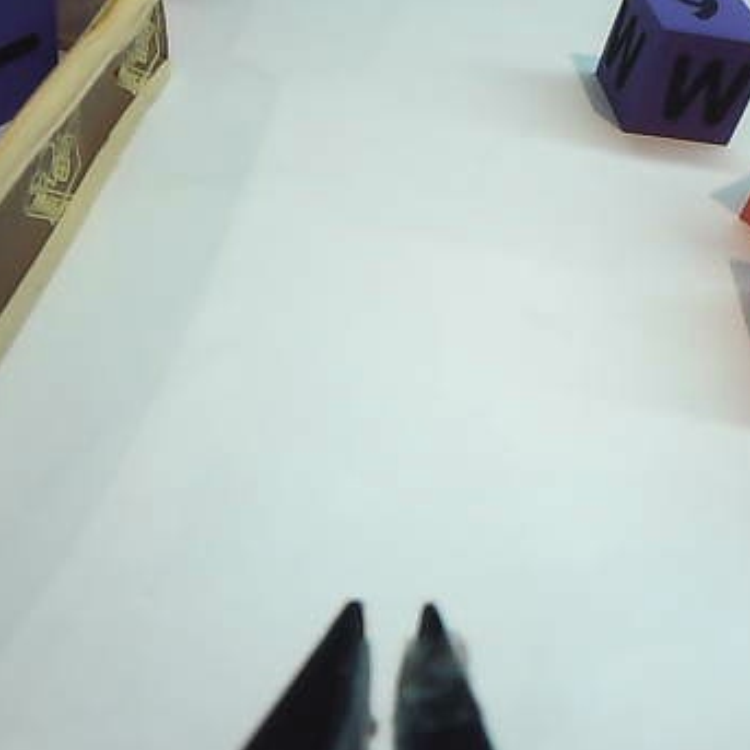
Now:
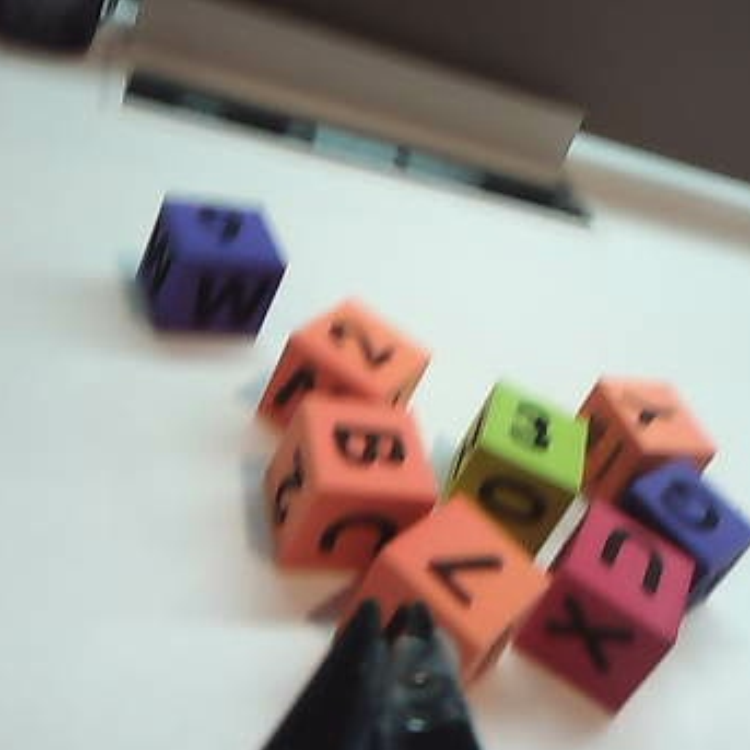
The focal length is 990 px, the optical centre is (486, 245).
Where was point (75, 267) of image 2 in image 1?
[532, 63]
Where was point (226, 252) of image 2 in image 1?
[707, 25]
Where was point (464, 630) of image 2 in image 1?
out of view
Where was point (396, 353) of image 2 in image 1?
out of view
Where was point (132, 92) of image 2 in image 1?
out of view
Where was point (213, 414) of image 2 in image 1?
[692, 211]
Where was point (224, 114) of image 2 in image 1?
out of view
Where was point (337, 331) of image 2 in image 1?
out of view
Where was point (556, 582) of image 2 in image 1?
out of view
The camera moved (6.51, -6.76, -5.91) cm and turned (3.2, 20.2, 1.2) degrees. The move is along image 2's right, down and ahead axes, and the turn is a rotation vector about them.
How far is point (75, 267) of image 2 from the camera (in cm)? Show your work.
Match in image 1: (532, 63)
Lens distortion: small
Without the rotation = (532, 63) rotated by (-3.2, -20.2, -1.2) degrees = (171, 116)
Disparity in y = 116 - 267 = -151 px
Pixels from centre = 116 - 245 = -129 px
Depth = (focal length * move down - pixels from centre * move ahead) / disparity = (990 * (-6.76) - (-129) * (-5.91)) / (-151) = (-6692.4 - 762.39) / (-151) = -7454.79 / (-151) = 49.4 cm
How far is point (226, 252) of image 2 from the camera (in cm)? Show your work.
Match in image 1: (707, 25)
Lens distortion: small
Without the rotation = (707, 25) rotated by (-3.2, -20.2, -1.2) degrees = (349, 85)
Disparity in y = 85 - 252 = -167 px
Pixels from centre = 85 - 245 = -160 px
Depth = (focal length * move down - pixels from centre * move ahead) / disparity = (990 * (-6.76) - (-160) * (-5.91)) / (-167) = (-6692.4 - 945.6) / (-167) = -7638 / (-167) = 45.7 cm
